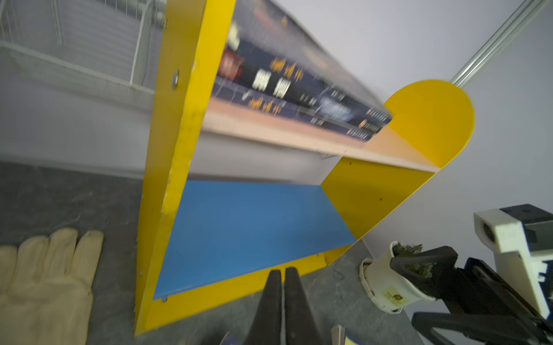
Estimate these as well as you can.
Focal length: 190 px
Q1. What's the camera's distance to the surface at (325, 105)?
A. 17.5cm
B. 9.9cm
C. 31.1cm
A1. A

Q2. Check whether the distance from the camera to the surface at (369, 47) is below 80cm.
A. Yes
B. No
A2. A

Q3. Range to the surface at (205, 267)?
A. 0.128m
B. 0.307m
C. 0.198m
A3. B

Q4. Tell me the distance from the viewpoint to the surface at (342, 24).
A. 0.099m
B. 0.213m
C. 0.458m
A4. C

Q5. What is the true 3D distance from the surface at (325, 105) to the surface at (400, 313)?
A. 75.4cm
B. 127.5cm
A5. A

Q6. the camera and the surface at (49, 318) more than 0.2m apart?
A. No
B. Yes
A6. B

